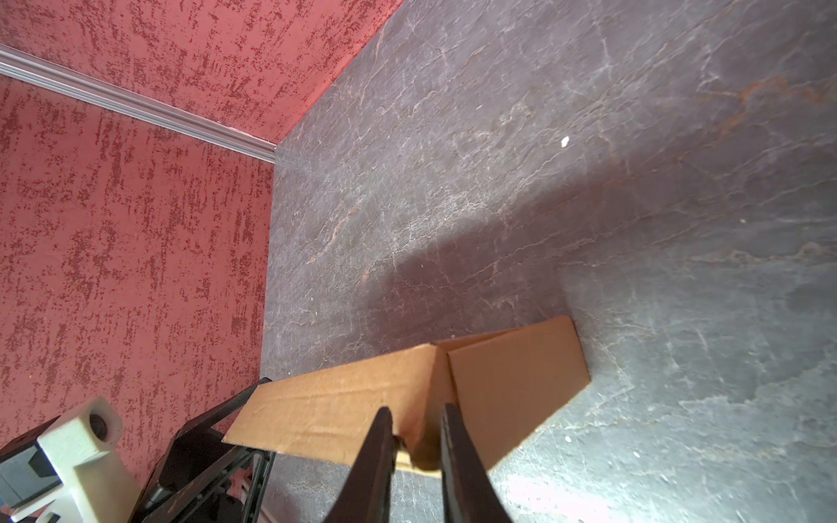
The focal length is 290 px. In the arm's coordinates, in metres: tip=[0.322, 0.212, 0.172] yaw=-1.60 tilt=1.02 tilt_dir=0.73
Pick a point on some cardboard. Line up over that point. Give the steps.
Cardboard: at (510, 375)
Going straight down, the gripper lands at: (415, 419)
Error right in the image ≈ 0.004 m
Error up in the image ≈ 0.007 m
Image right, in the arm's axes = (cos(yaw), sin(yaw)) = (cos(-1.60), sin(-1.60)) = (-0.029, -1.000)
Image up, in the arm's axes = (-sin(yaw), cos(yaw)) = (1.000, -0.029)
Move = error right × image right + error up × image up = 0.004 × (-0.029, -1.000) + 0.007 × (1.000, -0.029) = (0.007, -0.004) m
Target = tip + move = (0.322, 0.212) + (0.007, -0.004) = (0.329, 0.208) m
Distance to move = √(0.007² + (-0.004)²) = 0.008 m
Lined up to begin with (within 0.02 m)? 0.008 < 0.02, so yes
